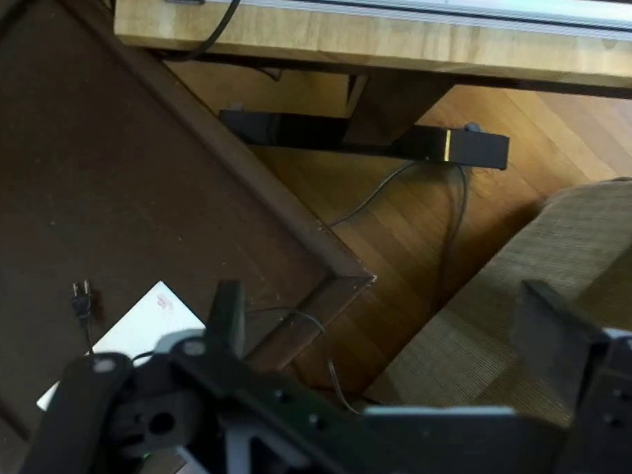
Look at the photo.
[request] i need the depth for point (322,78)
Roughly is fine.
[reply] approx. 1.19 metres
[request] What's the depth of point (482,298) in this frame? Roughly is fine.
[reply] approx. 1.02 metres
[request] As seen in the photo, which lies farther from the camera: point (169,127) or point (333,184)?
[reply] point (333,184)
